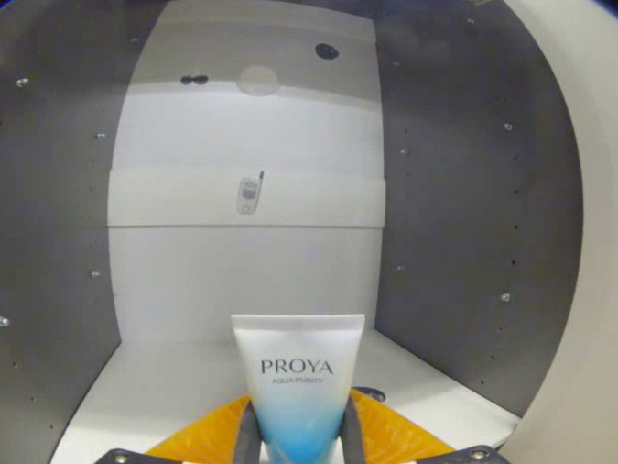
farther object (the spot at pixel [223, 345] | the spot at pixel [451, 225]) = spot at pixel [223, 345]
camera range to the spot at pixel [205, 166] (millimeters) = 354
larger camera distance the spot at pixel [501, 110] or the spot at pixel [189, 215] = spot at pixel [189, 215]
